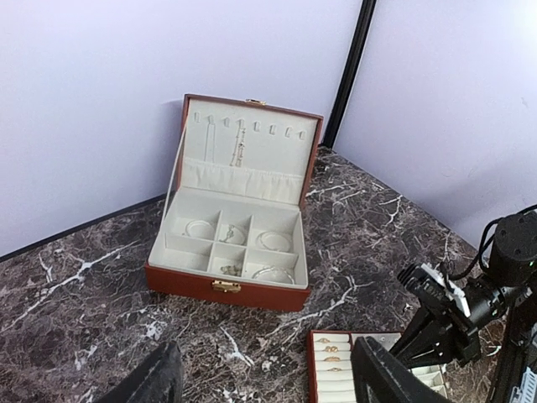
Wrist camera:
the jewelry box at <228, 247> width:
0.266 m.
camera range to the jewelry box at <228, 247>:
0.450 m.
